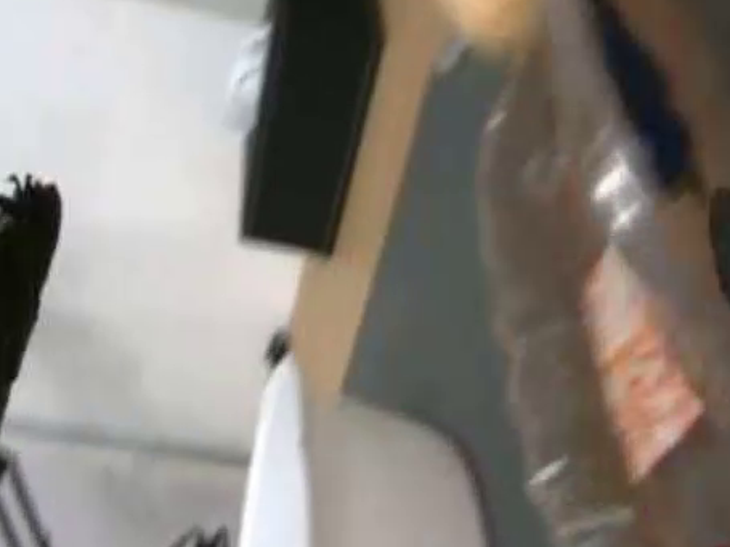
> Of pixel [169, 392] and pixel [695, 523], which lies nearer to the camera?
pixel [695, 523]
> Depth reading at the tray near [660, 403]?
23.6 cm
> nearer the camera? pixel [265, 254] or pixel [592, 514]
pixel [592, 514]
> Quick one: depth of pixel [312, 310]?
85.9 cm
